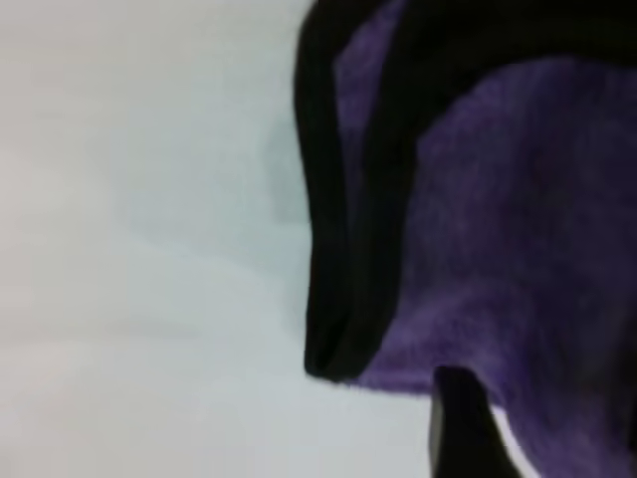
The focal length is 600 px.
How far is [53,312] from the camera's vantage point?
0.586 ft

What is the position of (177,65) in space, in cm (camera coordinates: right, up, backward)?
(-2.6, 3.5, -11.9)

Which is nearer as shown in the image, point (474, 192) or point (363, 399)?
point (474, 192)

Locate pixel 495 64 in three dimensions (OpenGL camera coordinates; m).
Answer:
(0.032, 0.032, -0.107)

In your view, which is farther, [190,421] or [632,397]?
[190,421]

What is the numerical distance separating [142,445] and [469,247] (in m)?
0.155

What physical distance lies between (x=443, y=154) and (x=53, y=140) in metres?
0.085

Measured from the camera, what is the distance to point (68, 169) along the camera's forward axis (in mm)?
141

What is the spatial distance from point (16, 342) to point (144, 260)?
63 mm

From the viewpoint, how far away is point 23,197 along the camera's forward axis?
0.488 feet

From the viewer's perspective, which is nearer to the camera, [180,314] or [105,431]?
[180,314]

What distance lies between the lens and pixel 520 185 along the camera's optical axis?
0.120m

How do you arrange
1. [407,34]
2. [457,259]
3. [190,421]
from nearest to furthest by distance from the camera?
1. [407,34]
2. [457,259]
3. [190,421]

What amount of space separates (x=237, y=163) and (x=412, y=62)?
46mm

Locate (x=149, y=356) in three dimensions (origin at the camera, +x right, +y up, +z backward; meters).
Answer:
(-0.050, -0.034, -0.187)

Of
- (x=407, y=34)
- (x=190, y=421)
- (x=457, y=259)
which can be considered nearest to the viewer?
(x=407, y=34)

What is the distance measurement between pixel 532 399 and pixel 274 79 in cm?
8.9

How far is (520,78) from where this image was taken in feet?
0.356

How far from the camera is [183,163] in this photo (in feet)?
0.445

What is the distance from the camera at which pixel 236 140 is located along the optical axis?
0.130 metres

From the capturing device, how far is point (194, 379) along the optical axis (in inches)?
7.61

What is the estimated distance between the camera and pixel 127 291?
16.8 centimetres

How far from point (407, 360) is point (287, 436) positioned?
8.2 cm
